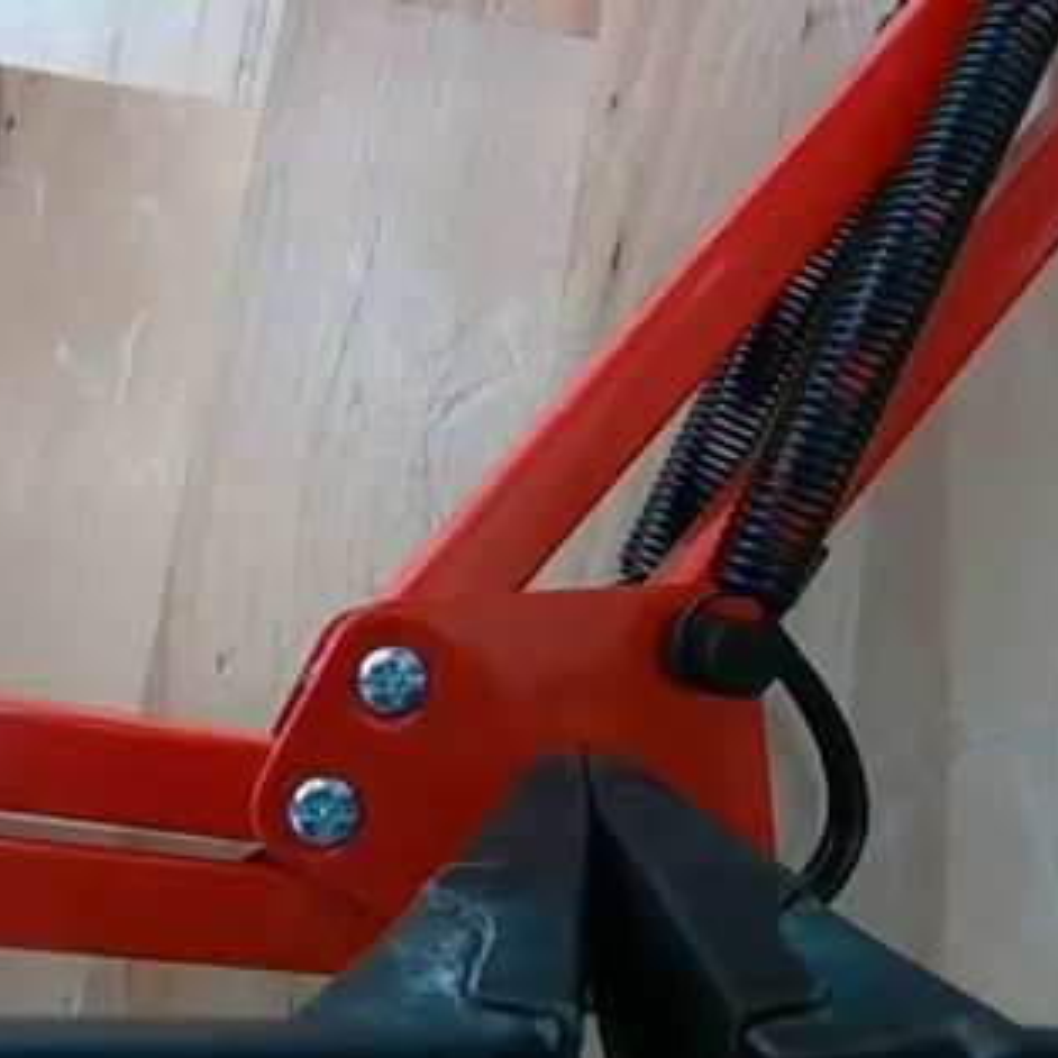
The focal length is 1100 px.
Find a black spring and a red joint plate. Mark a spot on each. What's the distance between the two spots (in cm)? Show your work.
Black spring: at (921, 220), depth ≈ 10.7 cm
Red joint plate: at (544, 658), depth ≈ 10.6 cm
Difference across the image ≈ 5.7 cm
Depth difference = 10.7 - 10.6 = 0.1 cm
Distance = √(difference across the image² + depth difference²) = √(5.7² + 0.1²) = 5.7 cm
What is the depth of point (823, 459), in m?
0.107
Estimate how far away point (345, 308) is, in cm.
14.2
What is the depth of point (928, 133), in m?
0.107
